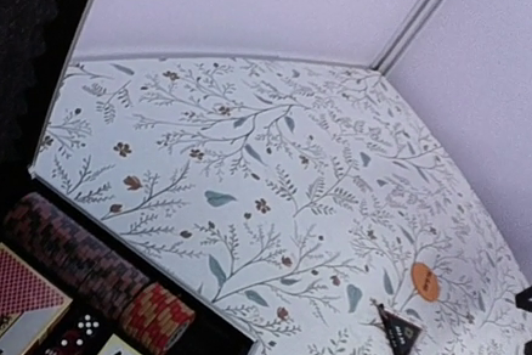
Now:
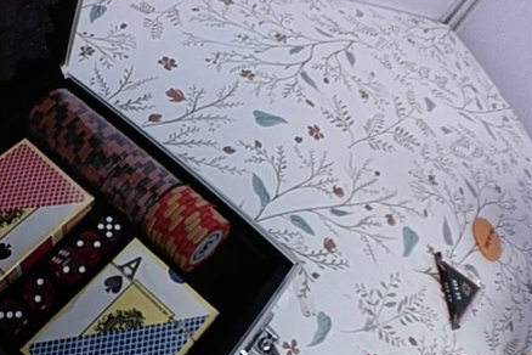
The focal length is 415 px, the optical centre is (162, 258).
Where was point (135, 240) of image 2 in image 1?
[113, 336]
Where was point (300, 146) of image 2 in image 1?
[249, 222]
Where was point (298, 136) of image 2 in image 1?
[247, 212]
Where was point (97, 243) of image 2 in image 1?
[80, 341]
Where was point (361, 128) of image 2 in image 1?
[303, 195]
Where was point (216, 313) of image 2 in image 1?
out of view
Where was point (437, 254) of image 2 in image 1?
[380, 305]
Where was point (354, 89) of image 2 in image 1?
[294, 156]
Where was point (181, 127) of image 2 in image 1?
[140, 215]
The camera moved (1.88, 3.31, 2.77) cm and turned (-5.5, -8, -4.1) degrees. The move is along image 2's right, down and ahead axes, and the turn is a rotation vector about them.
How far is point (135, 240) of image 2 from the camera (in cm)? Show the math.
Same point in image 1: (113, 336)
Lens distortion: small
Without the rotation = (113, 336) rotated by (5.5, 8, 4.1) degrees = (167, 293)
Parallax in y = 293 - 240 = 53 px
Pixels from centre = 293 - 258 = 35 px
Depth = (focal length × move down - pixels from centre × move ahead) / parallax = (415 × 3.31 - 35 × 2.77) / 53 = (1373.65 - 96.95) / 53 = 1276.7 / 53 = 24.1 cm
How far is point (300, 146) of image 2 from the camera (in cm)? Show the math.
Same point in image 1: (249, 222)
Lens distortion: too large to triangulate
Depth by eye ≈ 32.6 cm
